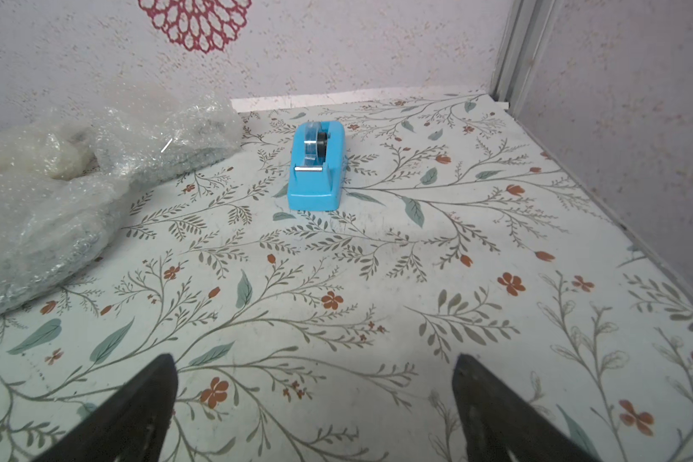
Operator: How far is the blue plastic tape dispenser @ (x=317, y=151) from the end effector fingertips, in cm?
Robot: 21.8 cm
